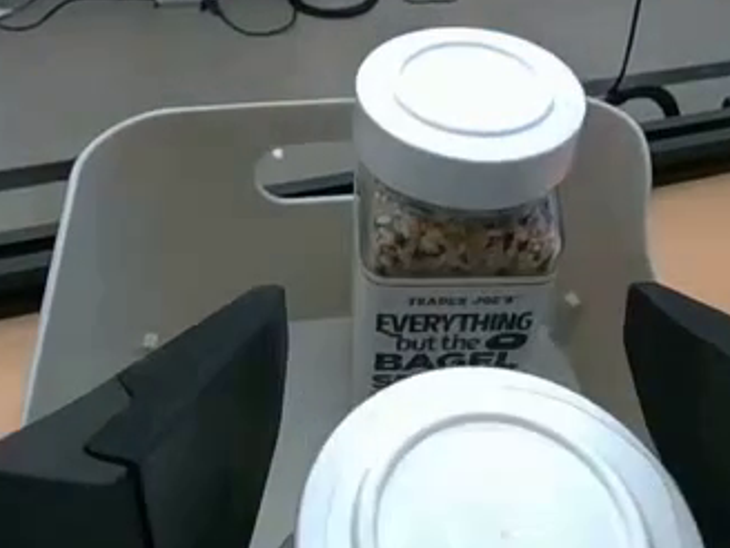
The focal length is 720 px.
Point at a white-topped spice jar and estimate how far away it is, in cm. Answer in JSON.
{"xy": [468, 123], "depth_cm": 12.9}
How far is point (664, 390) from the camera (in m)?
0.092
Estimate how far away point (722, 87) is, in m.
1.866
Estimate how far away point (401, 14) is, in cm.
209.9
